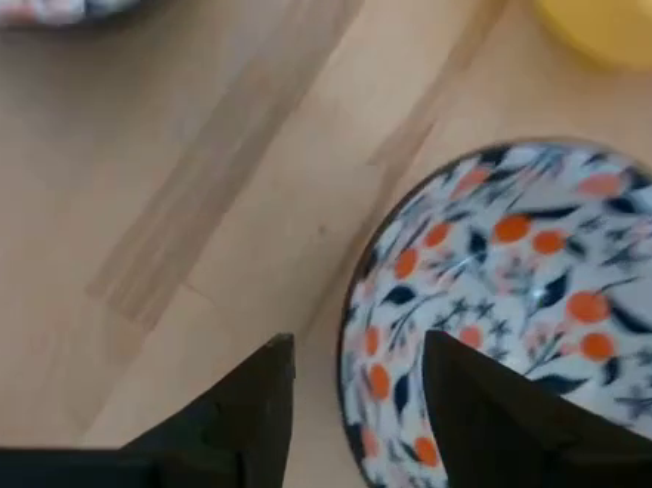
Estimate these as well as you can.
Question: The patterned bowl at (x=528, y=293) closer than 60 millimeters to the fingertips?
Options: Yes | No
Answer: No

